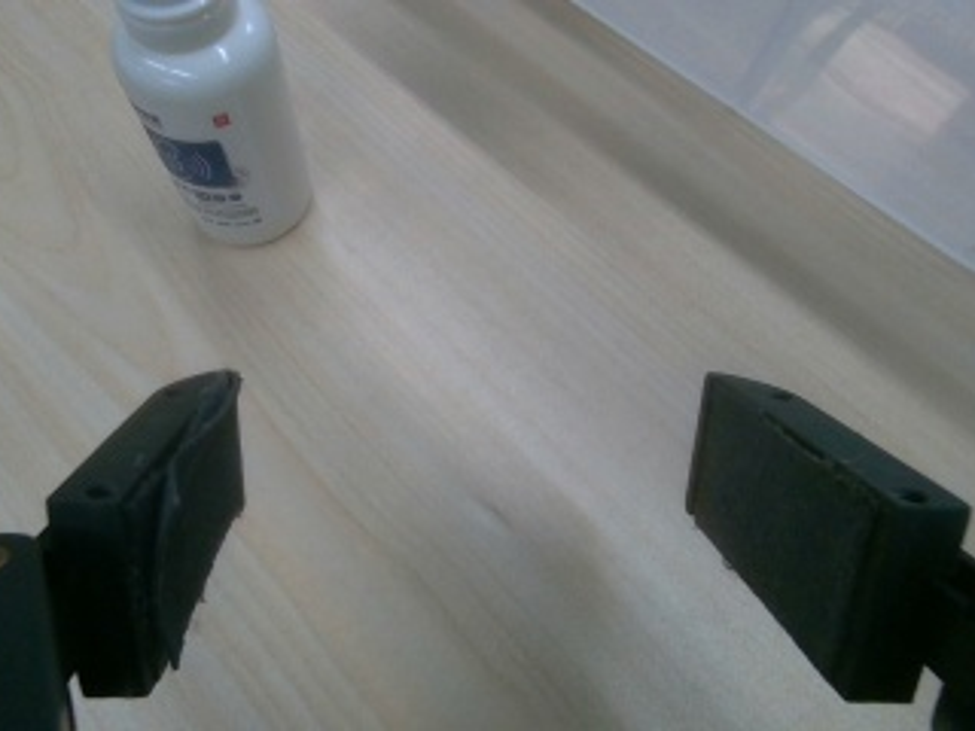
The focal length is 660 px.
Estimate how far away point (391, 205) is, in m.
0.17
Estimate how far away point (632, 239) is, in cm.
15.9
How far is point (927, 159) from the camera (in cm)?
16.6
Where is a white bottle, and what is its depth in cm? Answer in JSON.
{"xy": [196, 50], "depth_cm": 11.5}
